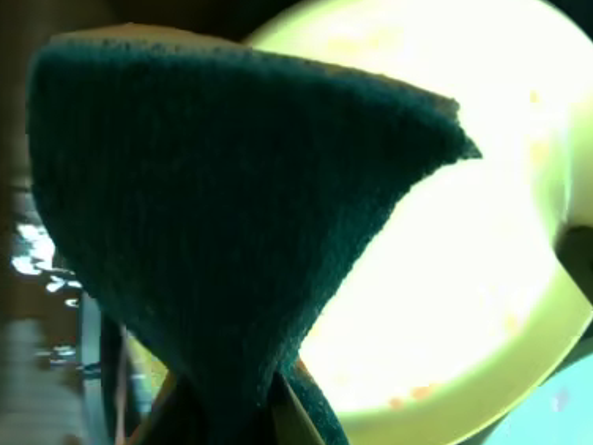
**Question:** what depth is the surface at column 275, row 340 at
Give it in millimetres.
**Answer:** The camera is separated from the surface at column 275, row 340 by 76 millimeters.

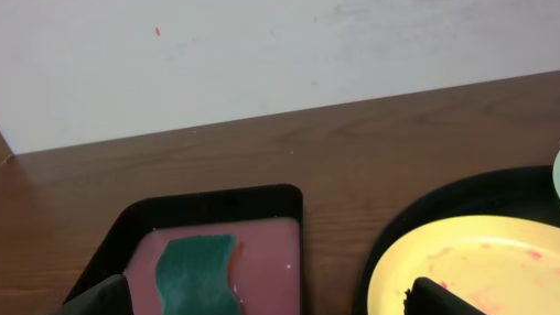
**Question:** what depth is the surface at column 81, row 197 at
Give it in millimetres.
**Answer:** The camera is separated from the surface at column 81, row 197 by 484 millimeters.

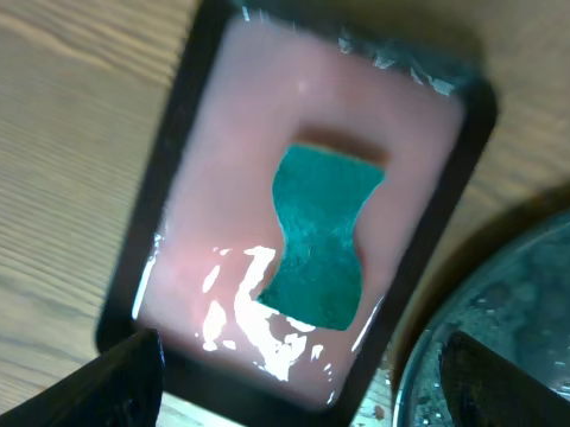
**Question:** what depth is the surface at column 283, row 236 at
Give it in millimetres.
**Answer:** The camera is separated from the surface at column 283, row 236 by 281 millimeters.

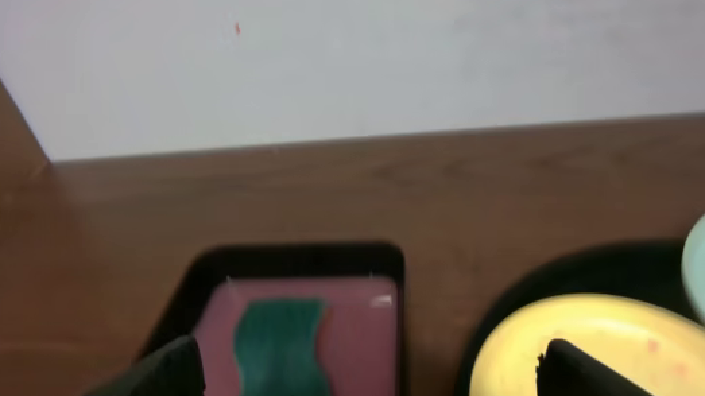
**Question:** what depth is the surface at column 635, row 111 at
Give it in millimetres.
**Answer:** The camera is separated from the surface at column 635, row 111 by 574 millimeters.

